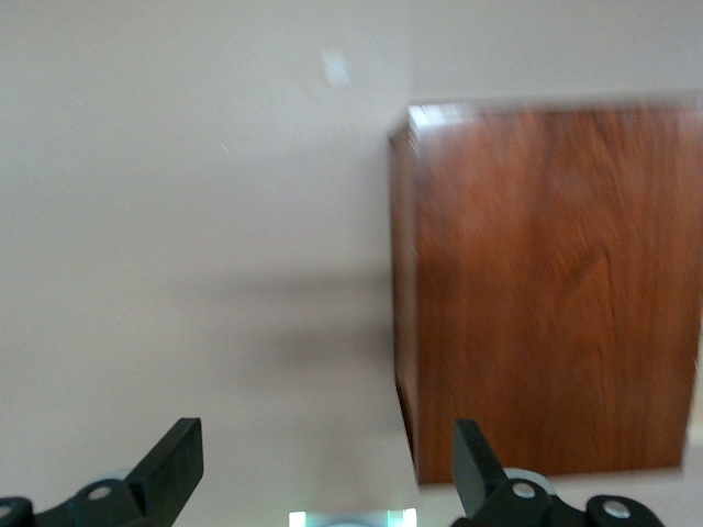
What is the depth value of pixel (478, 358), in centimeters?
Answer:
37.1 cm
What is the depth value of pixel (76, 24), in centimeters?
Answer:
49.3 cm
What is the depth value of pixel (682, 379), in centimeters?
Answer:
38.2 cm
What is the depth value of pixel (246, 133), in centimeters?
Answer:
52.5 cm
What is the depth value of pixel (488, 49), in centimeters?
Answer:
51.2 cm
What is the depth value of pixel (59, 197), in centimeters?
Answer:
53.5 cm
